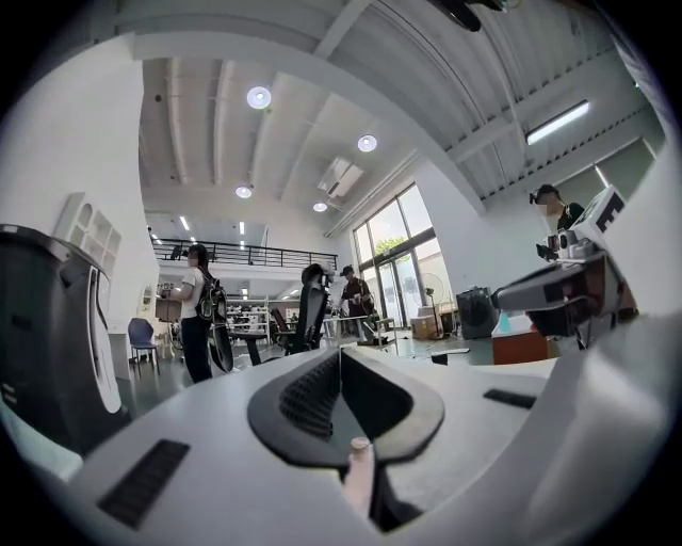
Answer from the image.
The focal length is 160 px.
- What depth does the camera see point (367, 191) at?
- It's roughly 217.7 in from the lens.
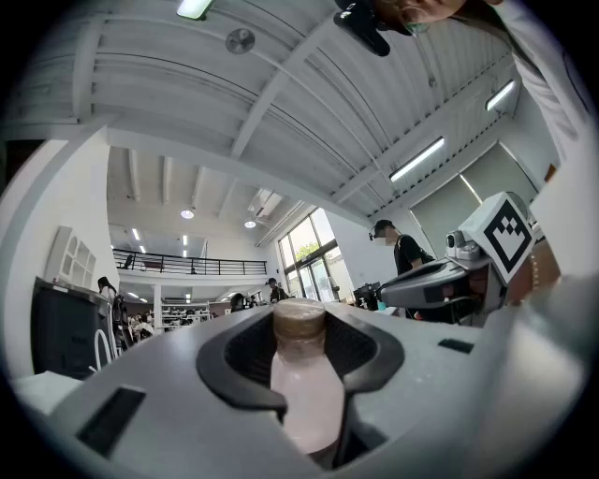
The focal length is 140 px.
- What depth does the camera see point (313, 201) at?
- It's roughly 90.8 in from the lens.
